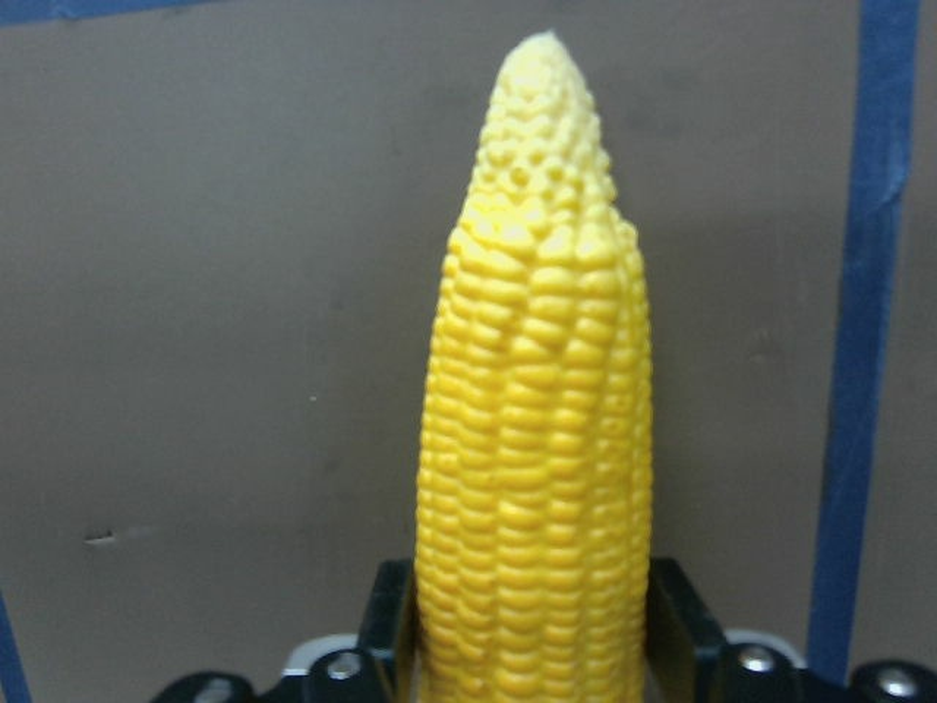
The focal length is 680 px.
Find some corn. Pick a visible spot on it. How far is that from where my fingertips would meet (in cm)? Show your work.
Where the fingertips would meet: at (524, 597), depth ≈ 16.0 cm
Corn: at (535, 479), depth ≈ 11.3 cm
Ahead = object depth - fingertip depth = 11.3 - 16.0 = -4.7 cm
Right of the fingertips ≈ -0.2 cm
Down from the fingertips ≈ -3.7 cm
Straight-line distance = √(ahead² + right² + down²) = √((-4.7)² + (-0.2)² + (-3.7)²) = 6.0 cm
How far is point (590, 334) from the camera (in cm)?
10.8
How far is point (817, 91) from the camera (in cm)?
13.1
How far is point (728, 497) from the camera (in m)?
0.16
